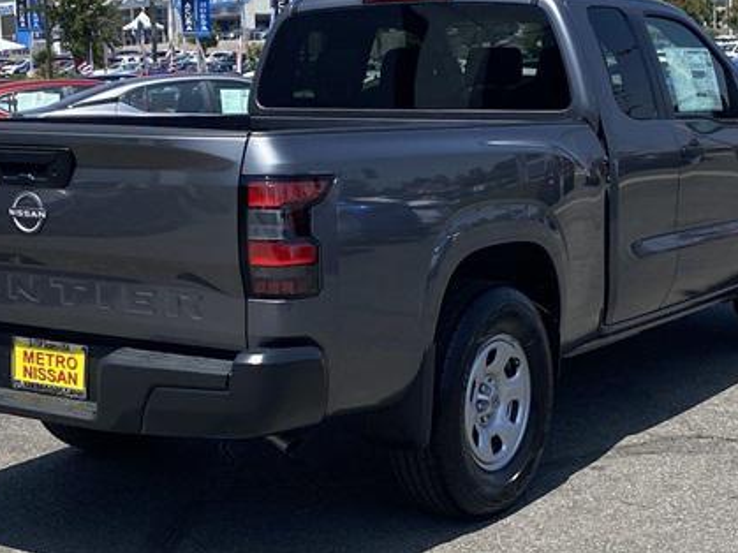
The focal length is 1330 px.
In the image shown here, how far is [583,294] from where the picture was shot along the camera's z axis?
5276mm

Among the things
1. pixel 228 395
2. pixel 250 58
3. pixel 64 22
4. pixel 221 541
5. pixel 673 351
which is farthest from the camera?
pixel 250 58

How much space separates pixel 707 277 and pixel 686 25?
1.23m

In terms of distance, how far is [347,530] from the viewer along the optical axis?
478cm

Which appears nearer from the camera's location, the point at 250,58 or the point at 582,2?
the point at 582,2

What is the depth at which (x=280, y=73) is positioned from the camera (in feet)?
20.4

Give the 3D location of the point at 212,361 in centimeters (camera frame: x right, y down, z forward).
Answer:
(-47, 25, 396)

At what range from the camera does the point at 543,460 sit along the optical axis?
5555 mm

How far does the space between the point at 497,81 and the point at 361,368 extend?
1918 millimetres

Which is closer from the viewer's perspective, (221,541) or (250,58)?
(221,541)

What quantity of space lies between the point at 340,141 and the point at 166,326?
78 cm

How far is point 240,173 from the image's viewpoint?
386 centimetres

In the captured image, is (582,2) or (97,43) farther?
(97,43)

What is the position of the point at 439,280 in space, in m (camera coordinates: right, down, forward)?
(0.23, 0.01, 4.38)

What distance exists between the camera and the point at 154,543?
4698 mm

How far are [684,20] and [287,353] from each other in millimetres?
3419

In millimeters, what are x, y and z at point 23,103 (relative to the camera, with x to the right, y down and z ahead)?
(-4715, -2369, 18000)

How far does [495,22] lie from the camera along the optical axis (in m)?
5.62

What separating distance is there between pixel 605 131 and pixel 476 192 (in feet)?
3.62

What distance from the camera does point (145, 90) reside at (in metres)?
15.4

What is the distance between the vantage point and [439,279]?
14.4ft

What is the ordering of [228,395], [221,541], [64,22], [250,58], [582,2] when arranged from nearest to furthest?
1. [228,395]
2. [221,541]
3. [582,2]
4. [64,22]
5. [250,58]

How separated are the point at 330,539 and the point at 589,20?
2.47 meters
